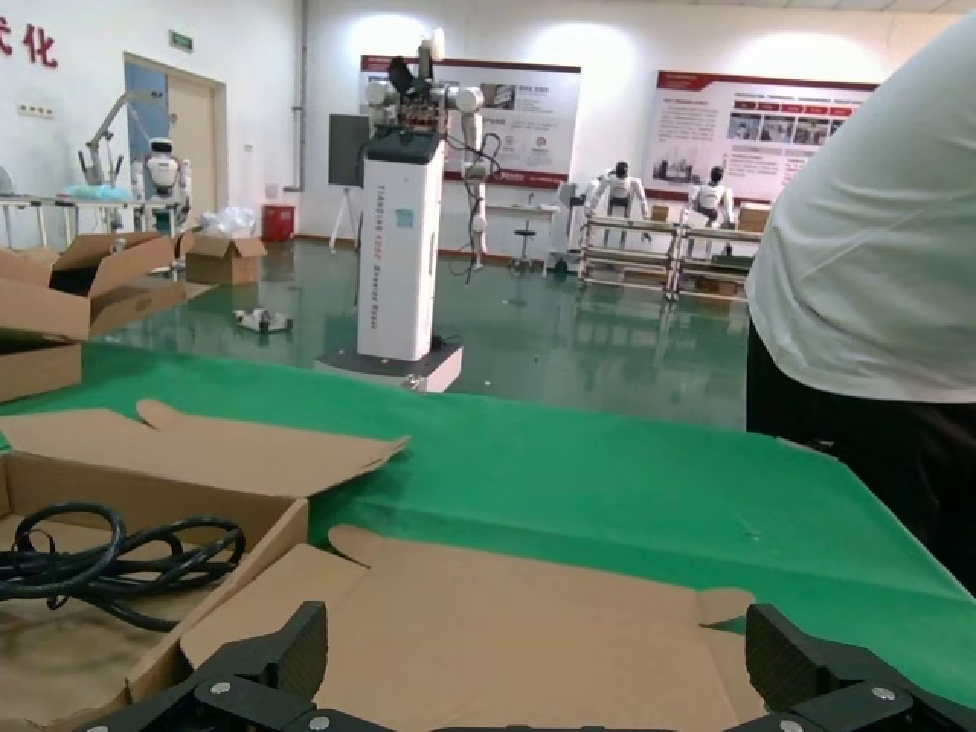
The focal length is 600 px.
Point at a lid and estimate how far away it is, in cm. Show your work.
Location: (218, 453)
Opposite edges: (10, 417), (367, 472)
Size in pixels = √((367 - 10)² + (472 - 417)²) = 361 px
Real size ≈ 30.2 cm
Depth = focal length · real size / size in pixels = 600 · 30.2 / 361 = 50.2 cm
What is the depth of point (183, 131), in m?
5.948
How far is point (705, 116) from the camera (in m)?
6.272
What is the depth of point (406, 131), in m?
2.565
